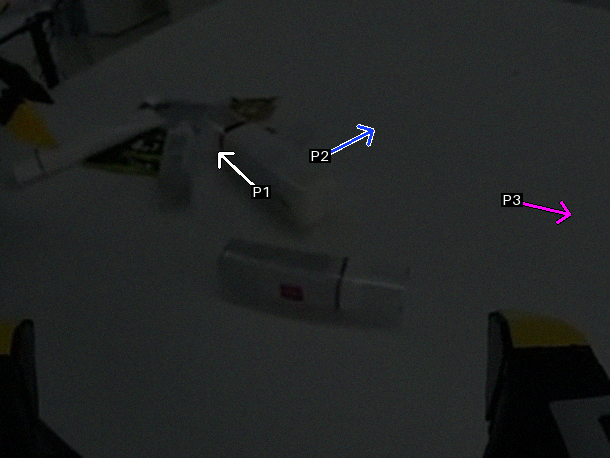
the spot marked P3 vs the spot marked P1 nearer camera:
the spot marked P3
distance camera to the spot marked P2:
42.4 centimetres
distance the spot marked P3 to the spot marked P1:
34.2 centimetres
